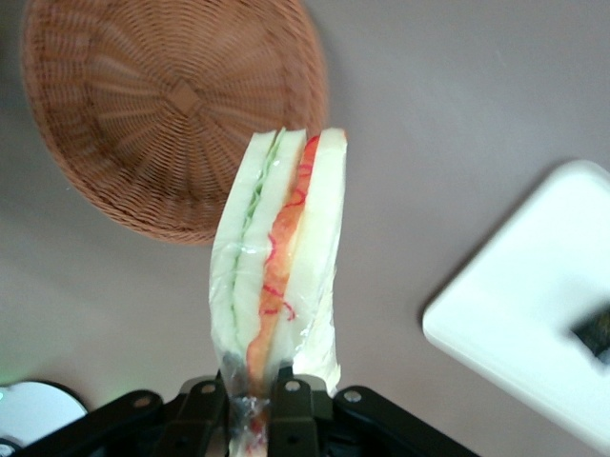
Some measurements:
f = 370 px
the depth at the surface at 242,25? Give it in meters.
0.356 meters

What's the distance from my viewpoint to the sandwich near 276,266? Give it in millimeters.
154 millimeters

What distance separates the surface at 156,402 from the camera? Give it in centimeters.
10.6 centimeters

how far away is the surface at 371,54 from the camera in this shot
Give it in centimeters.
37.0 centimeters

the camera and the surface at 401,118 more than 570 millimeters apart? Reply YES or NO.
NO

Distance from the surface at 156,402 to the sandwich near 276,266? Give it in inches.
2.6 inches

